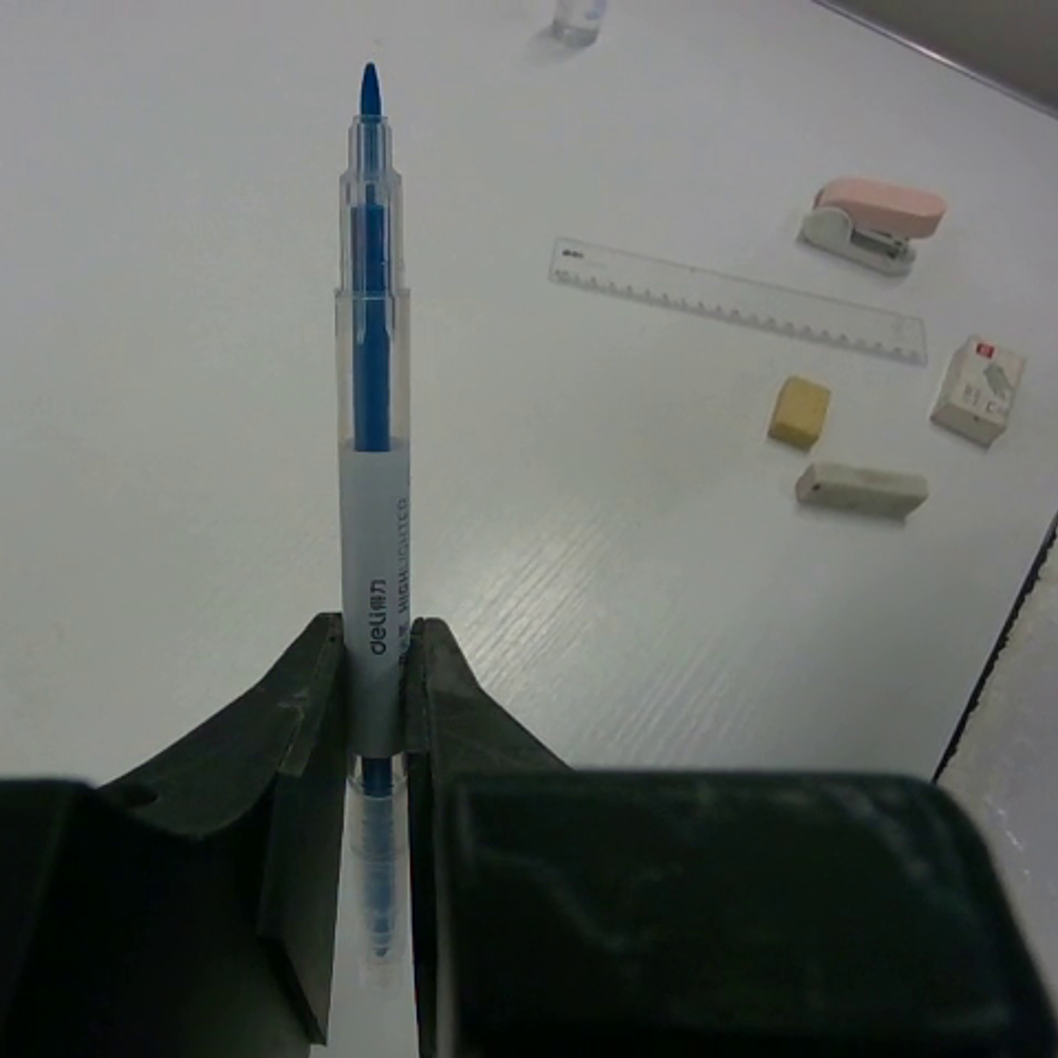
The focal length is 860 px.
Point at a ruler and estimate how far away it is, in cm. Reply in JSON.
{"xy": [585, 265], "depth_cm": 47.4}
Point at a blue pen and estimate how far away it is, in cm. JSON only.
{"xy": [373, 303], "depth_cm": 11.3}
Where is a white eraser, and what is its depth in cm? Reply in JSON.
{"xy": [981, 380], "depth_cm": 43.6}
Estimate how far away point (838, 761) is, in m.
0.349
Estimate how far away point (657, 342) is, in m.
0.451
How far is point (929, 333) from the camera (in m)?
0.470
